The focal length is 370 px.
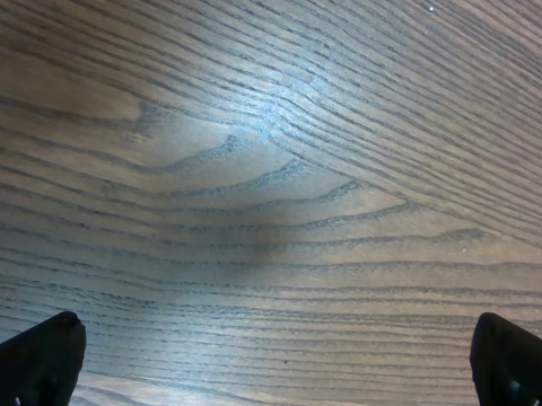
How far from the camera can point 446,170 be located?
18.5 cm

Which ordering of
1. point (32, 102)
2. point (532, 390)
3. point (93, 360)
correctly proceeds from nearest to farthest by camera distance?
point (532, 390), point (32, 102), point (93, 360)

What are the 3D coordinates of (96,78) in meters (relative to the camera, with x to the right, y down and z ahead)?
(-0.065, -0.047, 0.137)

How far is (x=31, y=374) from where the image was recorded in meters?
0.074

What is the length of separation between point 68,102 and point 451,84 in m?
0.167

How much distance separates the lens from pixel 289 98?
0.513 feet

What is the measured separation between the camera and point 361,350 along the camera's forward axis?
202mm

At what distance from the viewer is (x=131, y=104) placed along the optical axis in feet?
0.466

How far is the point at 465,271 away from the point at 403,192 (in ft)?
0.219

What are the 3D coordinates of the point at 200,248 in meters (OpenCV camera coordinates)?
(-0.031, 0.020, 0.164)

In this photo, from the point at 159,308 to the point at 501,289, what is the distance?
19.6cm

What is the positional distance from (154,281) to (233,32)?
4.34 inches

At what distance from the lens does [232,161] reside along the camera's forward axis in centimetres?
15.7

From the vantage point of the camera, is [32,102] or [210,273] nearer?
[32,102]

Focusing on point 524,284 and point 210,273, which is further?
point 524,284

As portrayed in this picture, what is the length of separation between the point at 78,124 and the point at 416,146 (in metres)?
0.149

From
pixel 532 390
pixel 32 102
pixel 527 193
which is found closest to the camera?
pixel 532 390

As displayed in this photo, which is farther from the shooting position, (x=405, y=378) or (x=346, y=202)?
(x=405, y=378)

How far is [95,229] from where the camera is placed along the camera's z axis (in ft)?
0.494

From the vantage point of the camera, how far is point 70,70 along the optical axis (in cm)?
13.4

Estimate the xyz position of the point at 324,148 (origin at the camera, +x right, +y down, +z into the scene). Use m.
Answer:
(0.024, -0.025, 0.166)

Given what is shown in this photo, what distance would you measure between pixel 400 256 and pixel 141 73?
150mm

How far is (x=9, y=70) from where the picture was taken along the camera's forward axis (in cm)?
13.0
